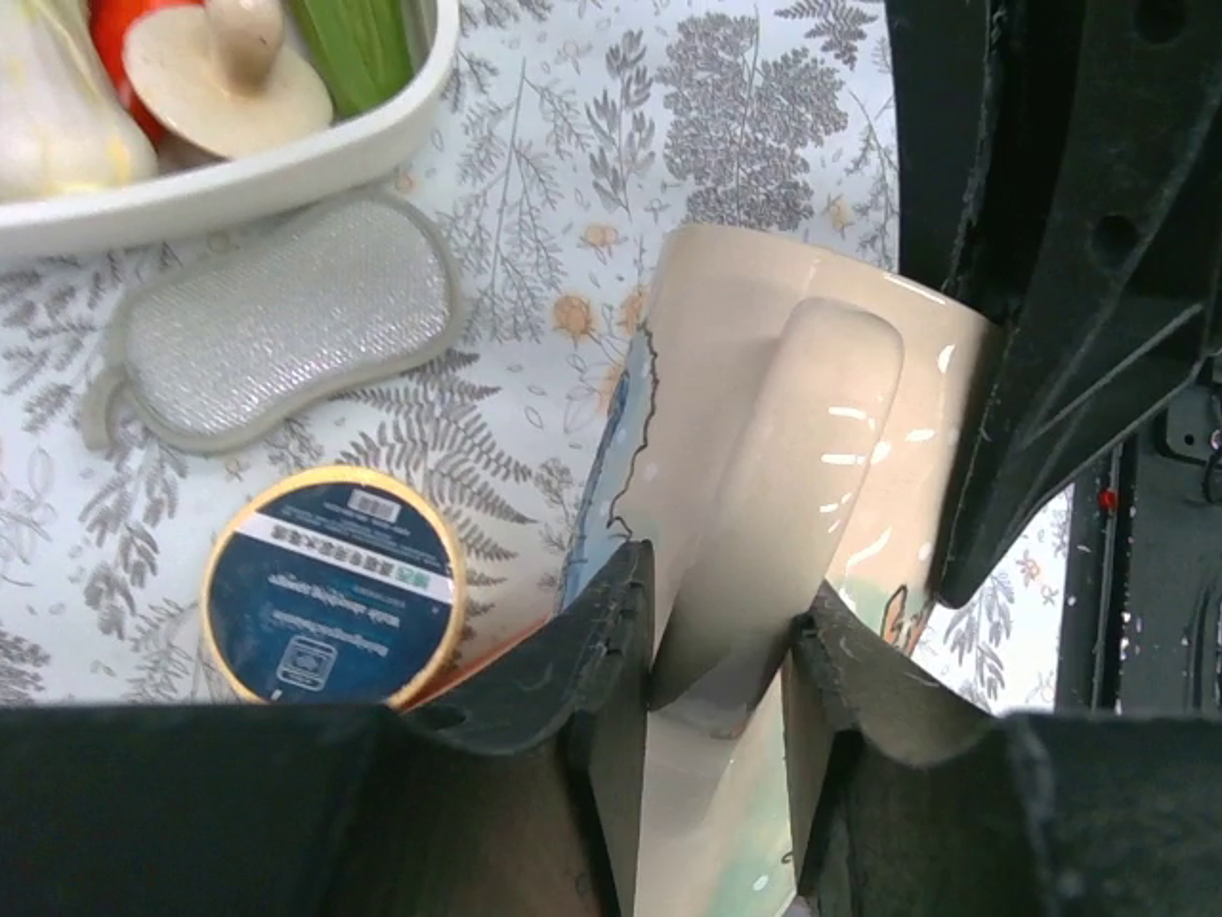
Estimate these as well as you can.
- Can the hand, opened 20 cm, get around the grey sponge?
- Yes.
- Report the longest visible dimension of the grey sponge.
- 16.5 cm.
- Tell me the distance from the camera to the cream mug.
- 12.8 cm.
- If I drew a straight line from the white vegetable bowl seen at x=205, y=182 to the round blue-labelled tin seen at x=323, y=583, how long would it be?
- 16.2 cm.
